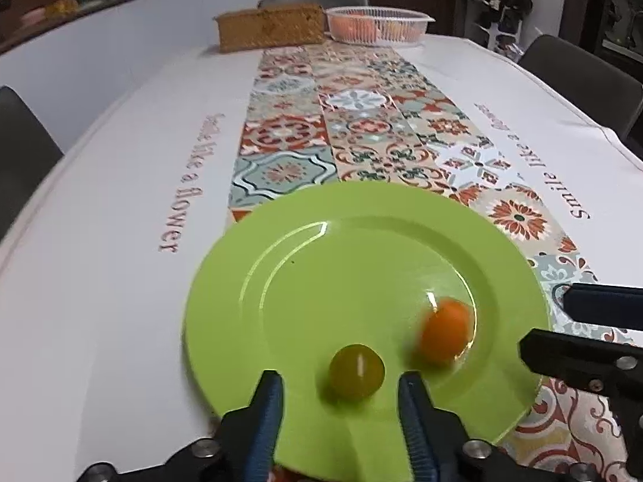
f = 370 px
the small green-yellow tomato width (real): 28 millimetres
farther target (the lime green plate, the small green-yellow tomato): the lime green plate
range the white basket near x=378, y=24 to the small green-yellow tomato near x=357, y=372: 801 millimetres
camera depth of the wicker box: 678 millimetres
